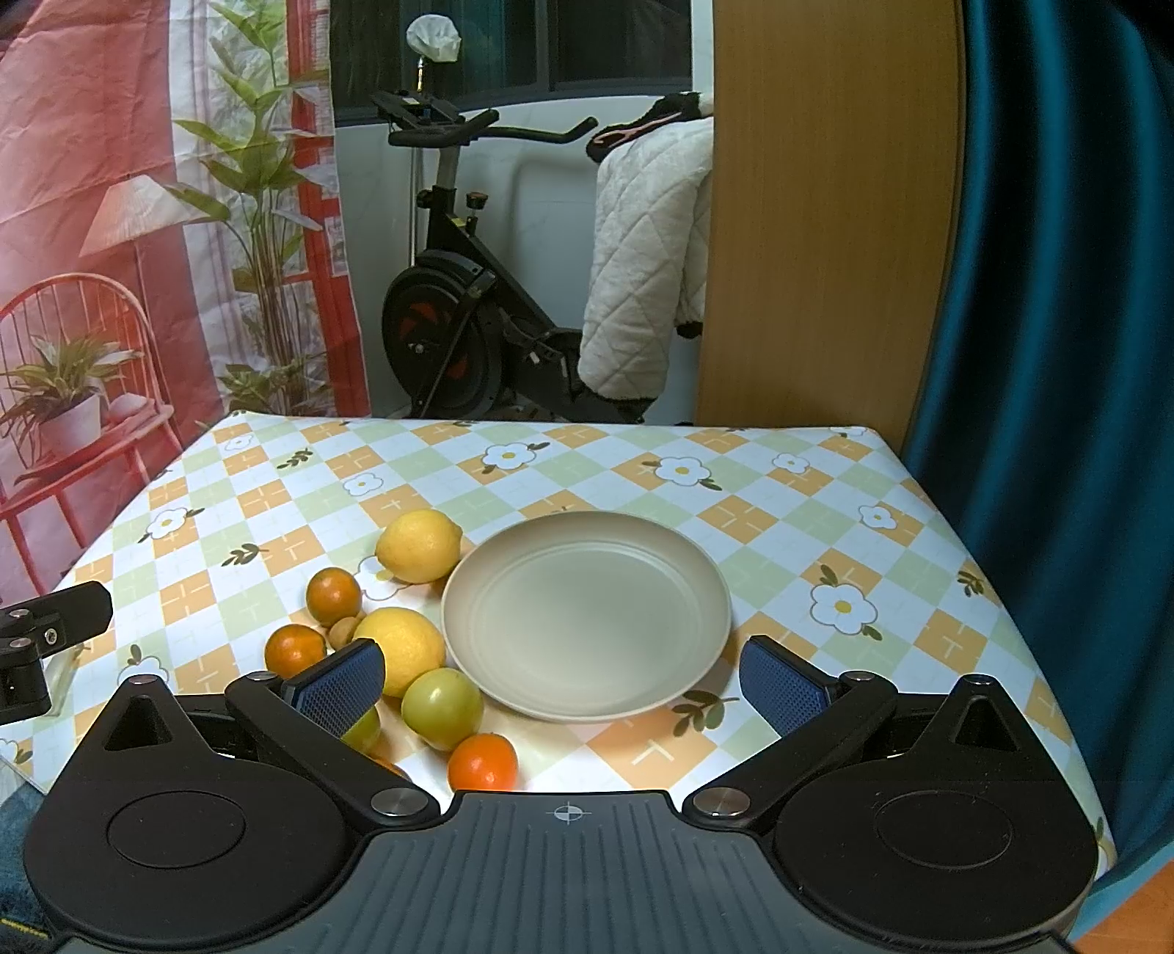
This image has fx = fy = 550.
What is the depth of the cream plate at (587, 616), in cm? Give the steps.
True size ≈ 19.4 cm
Opposite edges: (441, 616), (732, 616)
Size in pixels = 732 − 441 = 291 px
Depth = focal length × true size ÷ size in pixels = 550 × 19.4 ÷ 291 = 36.7 cm
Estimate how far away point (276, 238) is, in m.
0.932
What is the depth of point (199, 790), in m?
0.050
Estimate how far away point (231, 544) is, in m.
0.457
